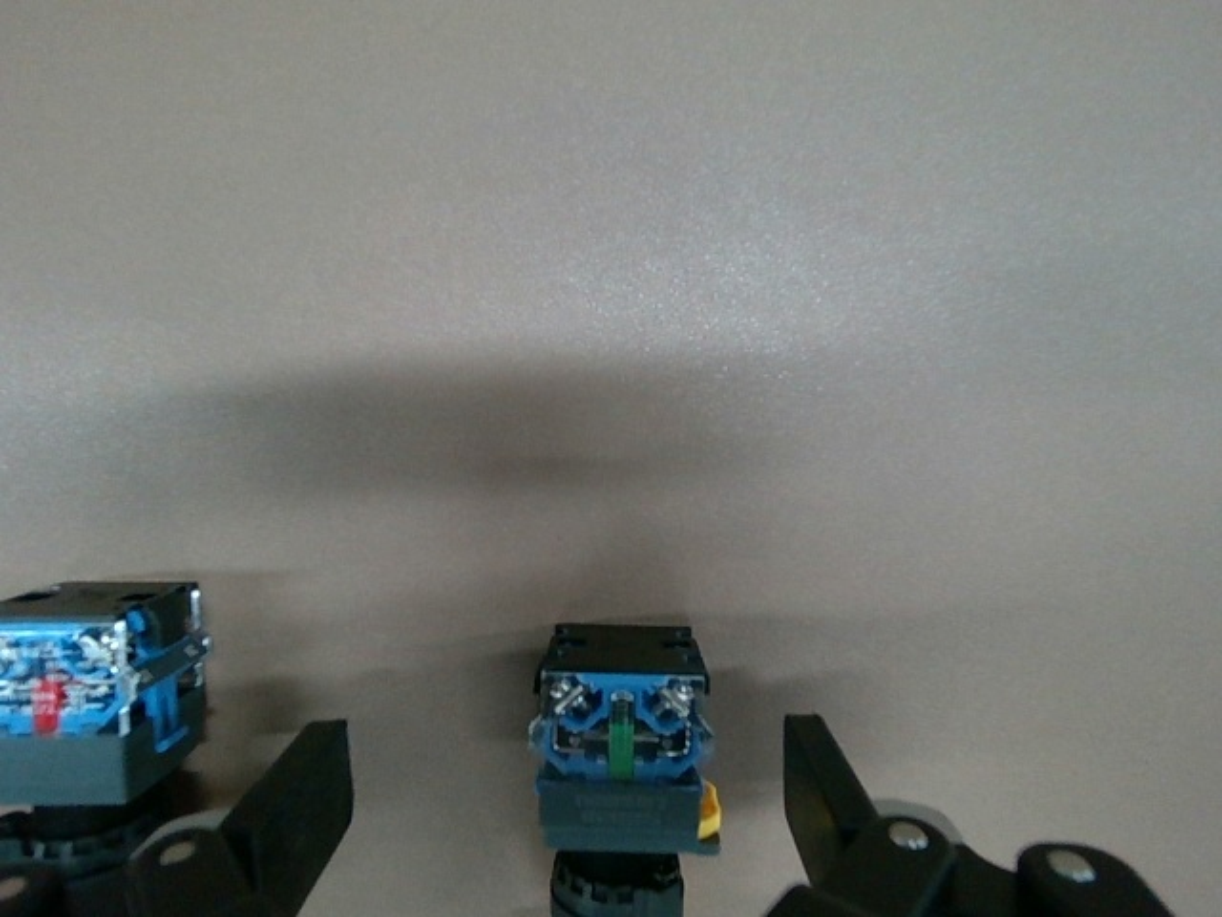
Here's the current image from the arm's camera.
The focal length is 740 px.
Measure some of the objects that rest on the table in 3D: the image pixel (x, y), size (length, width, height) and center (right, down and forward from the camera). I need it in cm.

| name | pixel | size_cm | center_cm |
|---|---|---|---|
| blue relay module | [621, 734] | [3.9, 3.7, 2.7] | [0.3, 5.8, 16.0] |

